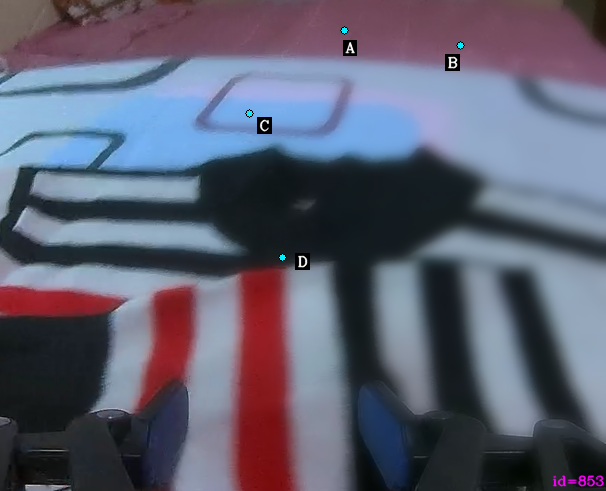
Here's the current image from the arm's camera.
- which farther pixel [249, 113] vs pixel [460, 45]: pixel [460, 45]
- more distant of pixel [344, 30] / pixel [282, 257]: pixel [344, 30]
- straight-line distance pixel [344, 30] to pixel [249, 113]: 107.9 cm
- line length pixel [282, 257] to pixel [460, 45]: 118.5 cm
